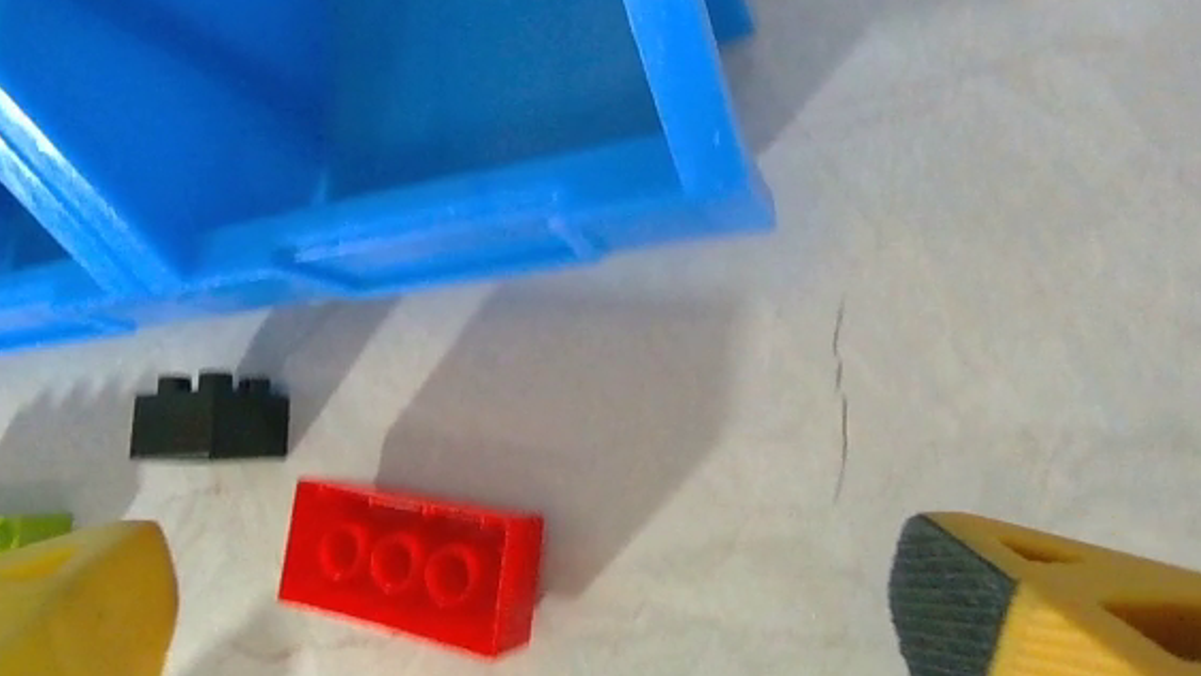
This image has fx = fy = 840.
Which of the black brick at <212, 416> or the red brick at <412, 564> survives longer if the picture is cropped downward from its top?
The red brick

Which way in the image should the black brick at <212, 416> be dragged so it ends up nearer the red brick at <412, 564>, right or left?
Right

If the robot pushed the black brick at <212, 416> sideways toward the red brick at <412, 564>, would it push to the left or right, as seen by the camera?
Right

